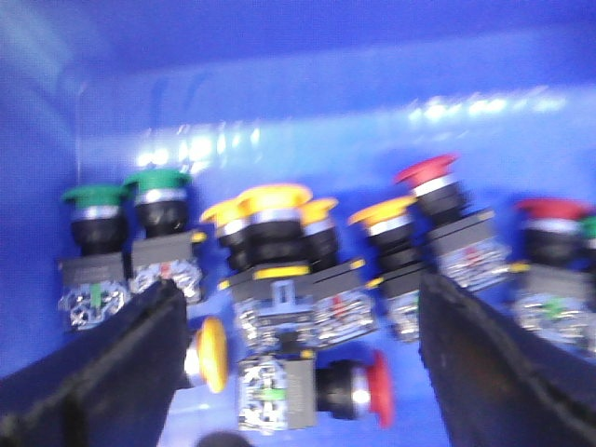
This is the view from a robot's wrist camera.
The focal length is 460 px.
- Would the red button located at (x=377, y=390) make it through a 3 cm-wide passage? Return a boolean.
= true
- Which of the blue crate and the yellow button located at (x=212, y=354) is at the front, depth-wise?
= yellow button
